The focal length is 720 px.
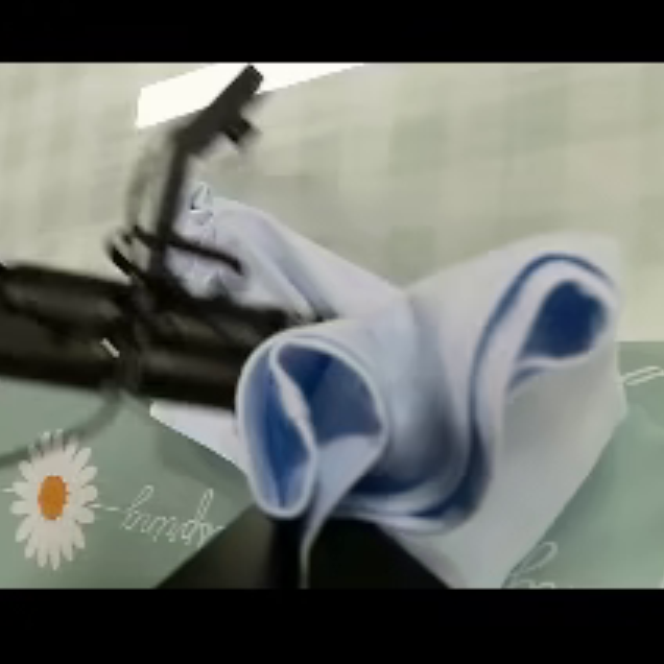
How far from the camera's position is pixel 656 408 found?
1.239 ft

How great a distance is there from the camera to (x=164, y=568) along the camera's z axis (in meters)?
0.520

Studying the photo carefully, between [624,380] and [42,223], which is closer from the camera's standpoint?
[624,380]

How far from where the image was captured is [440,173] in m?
0.472

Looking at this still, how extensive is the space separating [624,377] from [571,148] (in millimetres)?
138

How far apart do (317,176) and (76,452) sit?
30.9 centimetres

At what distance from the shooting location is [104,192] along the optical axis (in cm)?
64.3

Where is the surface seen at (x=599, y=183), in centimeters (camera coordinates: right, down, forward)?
(15.0, -8.3, 41.8)

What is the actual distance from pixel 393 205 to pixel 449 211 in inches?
1.62

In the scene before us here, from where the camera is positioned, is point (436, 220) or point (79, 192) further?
point (79, 192)

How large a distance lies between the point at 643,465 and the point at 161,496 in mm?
336

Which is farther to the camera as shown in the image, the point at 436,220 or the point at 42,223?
the point at 42,223

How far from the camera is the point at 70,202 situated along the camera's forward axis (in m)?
0.667

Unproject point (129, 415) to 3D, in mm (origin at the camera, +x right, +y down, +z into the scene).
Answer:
(-165, 68, 576)

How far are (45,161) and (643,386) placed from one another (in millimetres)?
578

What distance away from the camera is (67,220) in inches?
26.18

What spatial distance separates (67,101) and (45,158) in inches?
2.29

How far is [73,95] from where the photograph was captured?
69.1cm

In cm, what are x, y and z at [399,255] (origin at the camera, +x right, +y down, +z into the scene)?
(4.4, -5.0, 47.6)

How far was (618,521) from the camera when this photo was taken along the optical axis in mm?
377

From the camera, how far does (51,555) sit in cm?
58.7
